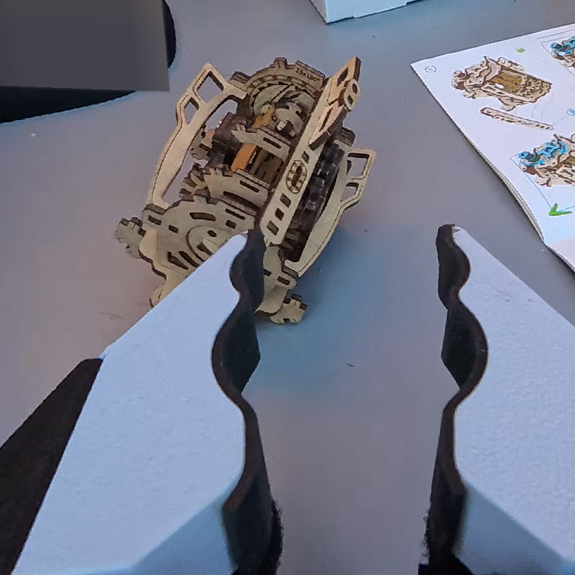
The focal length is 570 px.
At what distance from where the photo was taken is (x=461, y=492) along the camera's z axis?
6.9cm

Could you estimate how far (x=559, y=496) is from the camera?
67mm

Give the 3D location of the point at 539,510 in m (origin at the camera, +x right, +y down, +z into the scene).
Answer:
(0.031, 0.027, 0.065)

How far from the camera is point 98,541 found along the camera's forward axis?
0.07 m

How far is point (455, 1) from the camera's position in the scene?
36.6cm

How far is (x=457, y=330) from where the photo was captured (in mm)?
100

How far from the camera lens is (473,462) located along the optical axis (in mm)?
72

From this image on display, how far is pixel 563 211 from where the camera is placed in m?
0.24

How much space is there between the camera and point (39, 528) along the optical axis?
0.234 ft

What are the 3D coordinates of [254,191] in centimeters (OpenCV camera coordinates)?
(-0.9, -3.1, 18.3)

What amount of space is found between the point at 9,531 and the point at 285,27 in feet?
1.20

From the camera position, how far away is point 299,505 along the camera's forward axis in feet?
0.61

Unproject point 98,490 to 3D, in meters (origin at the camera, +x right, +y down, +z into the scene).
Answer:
(-0.023, 0.025, 0.075)
